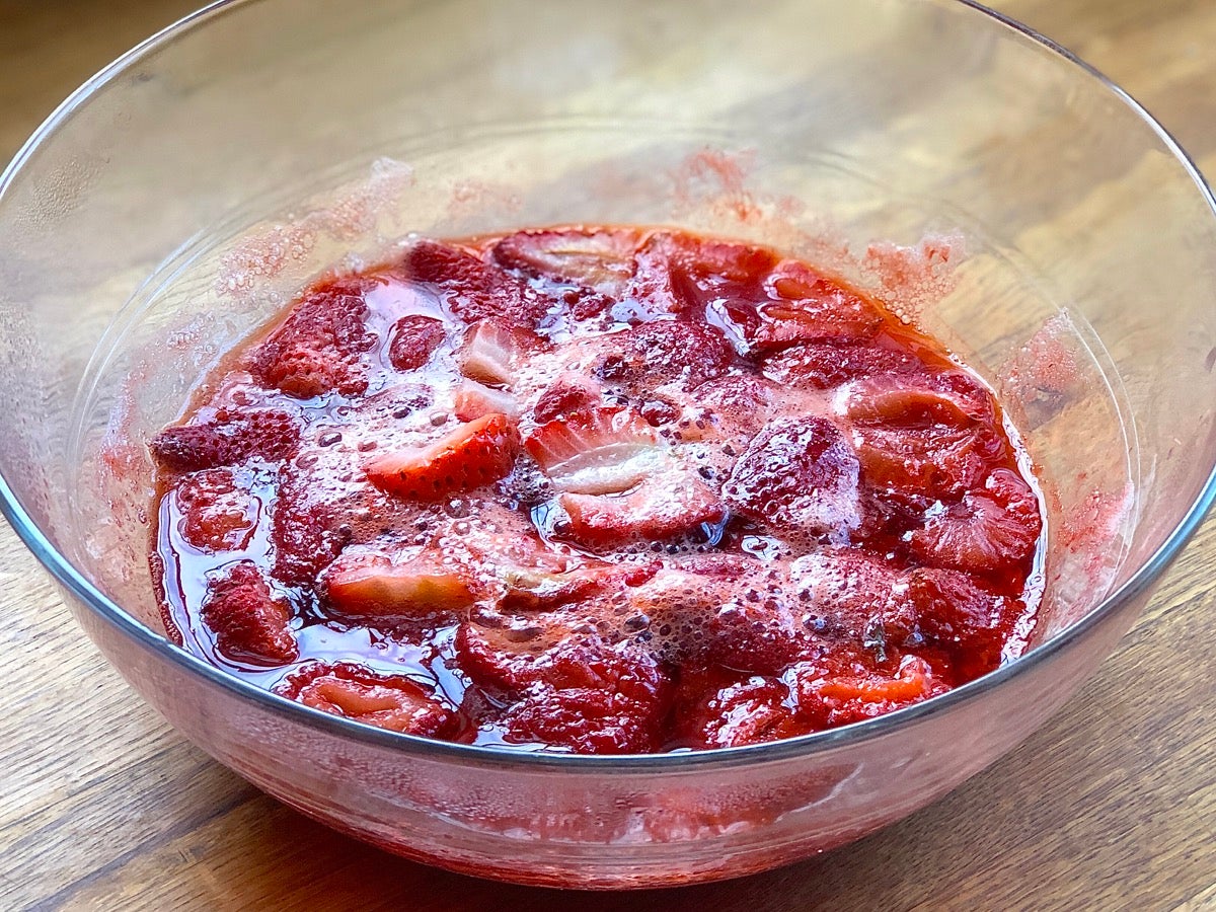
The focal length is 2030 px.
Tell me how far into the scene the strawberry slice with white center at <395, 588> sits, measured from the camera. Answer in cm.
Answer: About 35.8 centimeters.
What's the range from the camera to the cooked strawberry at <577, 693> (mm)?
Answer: About 340 millimeters.
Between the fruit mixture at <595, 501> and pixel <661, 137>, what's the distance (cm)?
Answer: About 14.1 centimeters.
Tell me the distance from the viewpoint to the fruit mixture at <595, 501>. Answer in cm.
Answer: About 37.7 centimeters.
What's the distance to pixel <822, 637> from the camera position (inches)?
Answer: About 14.0 inches.
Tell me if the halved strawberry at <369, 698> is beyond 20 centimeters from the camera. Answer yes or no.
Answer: Yes.
